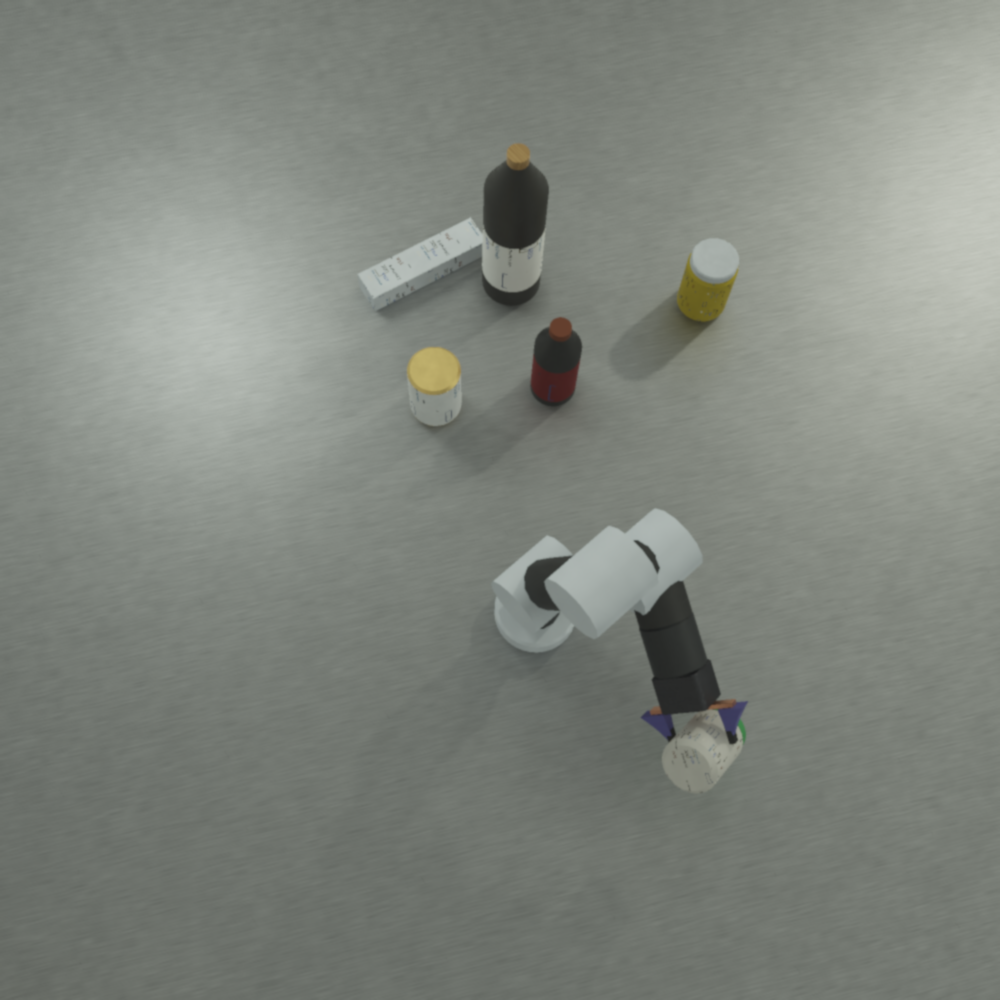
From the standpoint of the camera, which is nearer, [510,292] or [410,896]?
[410,896]

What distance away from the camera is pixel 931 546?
1749 mm

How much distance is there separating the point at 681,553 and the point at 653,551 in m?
0.033

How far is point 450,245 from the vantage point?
186.4cm

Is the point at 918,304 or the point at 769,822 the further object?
the point at 918,304

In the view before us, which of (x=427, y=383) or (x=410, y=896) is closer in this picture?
(x=410, y=896)

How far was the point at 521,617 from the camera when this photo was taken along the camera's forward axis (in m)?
1.567

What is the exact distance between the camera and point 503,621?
1660mm

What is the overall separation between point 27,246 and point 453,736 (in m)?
0.988

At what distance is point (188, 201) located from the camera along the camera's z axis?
6.321 ft

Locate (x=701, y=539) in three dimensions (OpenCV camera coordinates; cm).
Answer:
(28.2, 5.5, 174.5)

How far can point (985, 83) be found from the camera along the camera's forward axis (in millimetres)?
2042

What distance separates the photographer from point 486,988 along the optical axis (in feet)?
5.014

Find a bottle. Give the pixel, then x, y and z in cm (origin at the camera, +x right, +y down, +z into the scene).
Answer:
[555, 363], at (7.5, -18.5, 169.6)

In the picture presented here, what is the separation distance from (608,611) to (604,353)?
0.622 meters

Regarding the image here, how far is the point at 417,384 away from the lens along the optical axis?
1700 millimetres

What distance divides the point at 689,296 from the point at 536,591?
1.881ft

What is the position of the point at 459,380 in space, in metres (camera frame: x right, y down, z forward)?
(-0.056, -0.164, 1.715)
